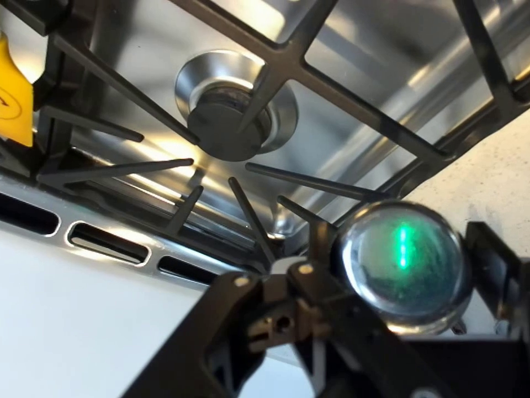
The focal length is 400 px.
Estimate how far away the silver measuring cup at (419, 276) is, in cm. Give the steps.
Real span: about 5.4 cm
Endpoints: (358, 212), (459, 317)
Span in the image = sqrt((459 - 358)^2 + (317 - 212)^2) = 146 px
Depth = focal length * real span / span in the image = 400 * 5.4 / 146 = 14.8 cm
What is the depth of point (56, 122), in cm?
33.1
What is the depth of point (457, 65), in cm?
29.0
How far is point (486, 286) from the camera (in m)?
0.144
